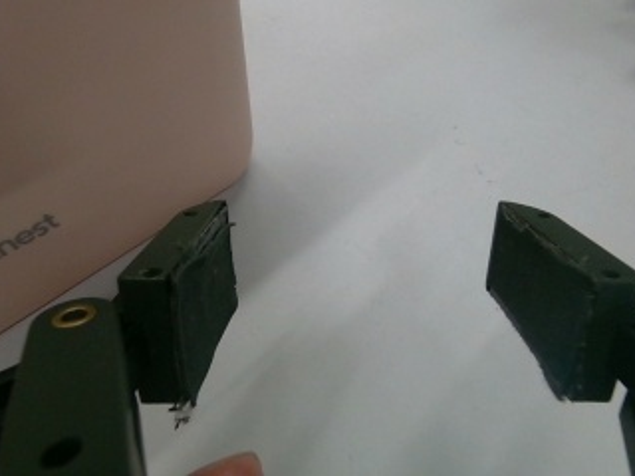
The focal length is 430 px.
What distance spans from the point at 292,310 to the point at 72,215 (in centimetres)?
7.2

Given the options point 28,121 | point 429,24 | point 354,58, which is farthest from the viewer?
point 429,24

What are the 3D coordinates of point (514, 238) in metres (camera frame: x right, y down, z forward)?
(0.042, 0.000, 0.090)

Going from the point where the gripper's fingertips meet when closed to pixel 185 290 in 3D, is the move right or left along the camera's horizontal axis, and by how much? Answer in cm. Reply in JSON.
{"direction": "left", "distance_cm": 3.3}

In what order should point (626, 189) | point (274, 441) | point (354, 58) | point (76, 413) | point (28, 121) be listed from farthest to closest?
point (354, 58)
point (626, 189)
point (274, 441)
point (28, 121)
point (76, 413)

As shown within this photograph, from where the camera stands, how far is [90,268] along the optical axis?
146mm

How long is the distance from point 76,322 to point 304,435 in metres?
0.076

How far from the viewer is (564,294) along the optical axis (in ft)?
0.248

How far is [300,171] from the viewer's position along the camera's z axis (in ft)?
0.596

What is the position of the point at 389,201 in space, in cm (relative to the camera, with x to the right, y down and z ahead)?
(3.0, -1.5, 17.4)

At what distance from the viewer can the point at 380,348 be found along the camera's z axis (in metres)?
0.139

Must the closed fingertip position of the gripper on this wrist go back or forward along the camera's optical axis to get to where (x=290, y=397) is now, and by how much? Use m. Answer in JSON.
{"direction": "forward", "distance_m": 0.023}

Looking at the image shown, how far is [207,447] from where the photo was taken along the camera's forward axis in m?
0.122

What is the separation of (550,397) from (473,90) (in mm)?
152

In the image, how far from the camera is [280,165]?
18.3 cm

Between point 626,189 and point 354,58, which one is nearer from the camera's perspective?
point 626,189

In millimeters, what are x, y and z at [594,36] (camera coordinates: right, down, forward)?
(166, -121, 250)

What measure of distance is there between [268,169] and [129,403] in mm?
135

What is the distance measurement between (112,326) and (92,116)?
0.066 m

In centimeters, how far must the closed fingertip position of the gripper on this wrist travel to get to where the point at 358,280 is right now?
5.0

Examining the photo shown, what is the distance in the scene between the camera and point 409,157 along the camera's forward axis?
18.8cm

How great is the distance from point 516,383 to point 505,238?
0.213ft

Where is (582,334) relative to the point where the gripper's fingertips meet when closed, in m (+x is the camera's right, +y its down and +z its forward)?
(0.036, 0.021, -0.036)

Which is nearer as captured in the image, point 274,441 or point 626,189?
point 274,441

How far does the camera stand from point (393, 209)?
17.2cm

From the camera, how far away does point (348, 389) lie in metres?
0.132
